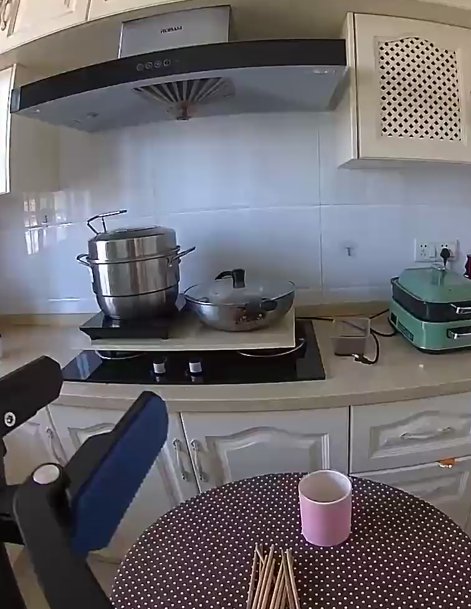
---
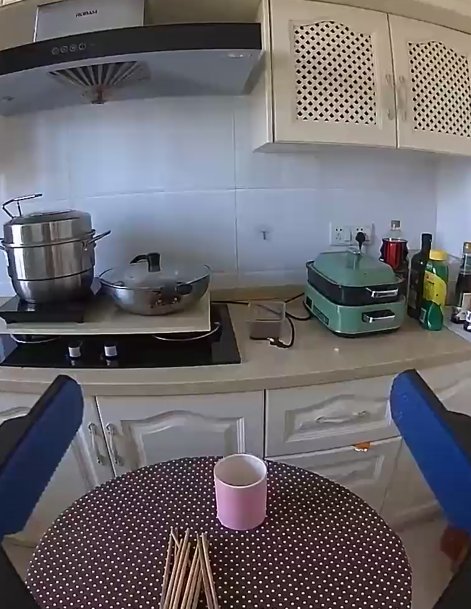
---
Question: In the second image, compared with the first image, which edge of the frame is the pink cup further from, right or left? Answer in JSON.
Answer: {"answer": "right"}

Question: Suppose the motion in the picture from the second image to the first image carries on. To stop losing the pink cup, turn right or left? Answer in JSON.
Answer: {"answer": "right"}

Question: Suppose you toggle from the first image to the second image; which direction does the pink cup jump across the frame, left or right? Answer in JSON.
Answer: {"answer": "left"}

